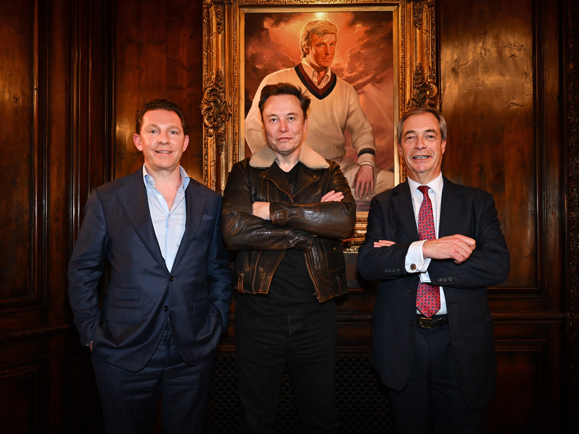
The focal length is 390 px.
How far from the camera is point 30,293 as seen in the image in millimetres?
2603

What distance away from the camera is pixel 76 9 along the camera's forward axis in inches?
113

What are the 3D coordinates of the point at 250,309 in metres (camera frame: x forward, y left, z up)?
(2.23, 0.22, -0.53)

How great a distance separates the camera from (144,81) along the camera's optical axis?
326cm

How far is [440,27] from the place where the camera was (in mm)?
3162

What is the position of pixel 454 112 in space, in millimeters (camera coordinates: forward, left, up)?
(3155, -1344, 849)

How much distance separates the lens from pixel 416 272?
1984 millimetres

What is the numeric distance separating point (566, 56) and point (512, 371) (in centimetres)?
249

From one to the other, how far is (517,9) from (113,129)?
3449 mm

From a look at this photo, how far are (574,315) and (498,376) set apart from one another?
2.42ft

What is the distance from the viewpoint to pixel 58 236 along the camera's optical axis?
2715mm

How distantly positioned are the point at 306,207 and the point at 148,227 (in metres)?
0.85

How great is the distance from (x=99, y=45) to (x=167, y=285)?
2.23 metres

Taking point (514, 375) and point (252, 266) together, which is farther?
point (514, 375)

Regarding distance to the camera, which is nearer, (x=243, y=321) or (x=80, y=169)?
(x=243, y=321)

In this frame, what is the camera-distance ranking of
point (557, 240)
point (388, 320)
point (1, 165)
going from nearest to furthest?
point (388, 320) → point (1, 165) → point (557, 240)

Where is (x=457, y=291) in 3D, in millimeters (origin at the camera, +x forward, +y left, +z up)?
(1934, -838, -371)

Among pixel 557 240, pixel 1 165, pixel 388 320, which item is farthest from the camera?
pixel 557 240

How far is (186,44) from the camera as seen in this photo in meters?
3.27

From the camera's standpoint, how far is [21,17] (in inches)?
101

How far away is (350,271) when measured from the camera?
315cm

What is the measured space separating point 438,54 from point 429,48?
0.33ft

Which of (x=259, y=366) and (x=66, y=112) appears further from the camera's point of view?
(x=66, y=112)
